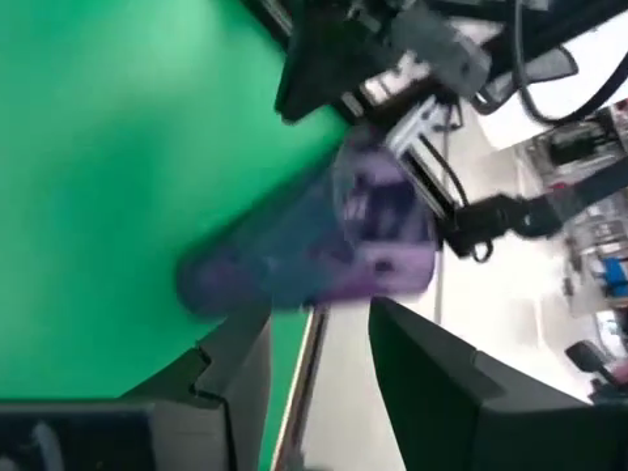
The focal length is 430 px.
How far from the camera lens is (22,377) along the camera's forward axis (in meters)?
0.208

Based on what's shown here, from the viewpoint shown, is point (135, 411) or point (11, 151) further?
point (11, 151)

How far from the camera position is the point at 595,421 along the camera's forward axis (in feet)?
0.141

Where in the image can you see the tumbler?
[313, 249]

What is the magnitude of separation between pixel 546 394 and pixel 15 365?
241 millimetres

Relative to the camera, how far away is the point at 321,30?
241mm

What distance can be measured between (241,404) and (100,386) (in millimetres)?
217

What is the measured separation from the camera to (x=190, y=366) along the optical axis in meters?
0.065

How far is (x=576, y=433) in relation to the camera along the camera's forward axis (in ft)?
0.148

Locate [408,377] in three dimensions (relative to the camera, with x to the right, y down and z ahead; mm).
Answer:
(18, 27, 83)

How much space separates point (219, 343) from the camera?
7.4cm

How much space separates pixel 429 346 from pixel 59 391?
0.221m

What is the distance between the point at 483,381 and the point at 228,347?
0.136 feet

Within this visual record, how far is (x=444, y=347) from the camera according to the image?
78 millimetres

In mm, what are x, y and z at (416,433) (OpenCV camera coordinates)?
(19, 37, 80)

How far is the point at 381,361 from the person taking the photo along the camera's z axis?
9.7 cm

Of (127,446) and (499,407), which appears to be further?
(499,407)

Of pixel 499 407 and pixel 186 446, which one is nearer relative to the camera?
pixel 186 446
